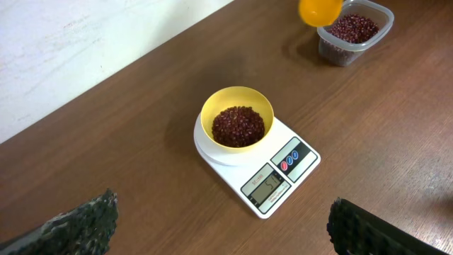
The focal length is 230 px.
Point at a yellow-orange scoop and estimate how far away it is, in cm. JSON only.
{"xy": [320, 11], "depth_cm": 36.3}
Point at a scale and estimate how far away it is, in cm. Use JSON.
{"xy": [265, 172], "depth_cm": 39.0}
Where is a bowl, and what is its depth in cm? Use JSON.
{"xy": [231, 96], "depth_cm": 41.8}
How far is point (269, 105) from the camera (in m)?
0.38
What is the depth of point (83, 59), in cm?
49.4
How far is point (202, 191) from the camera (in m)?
0.40
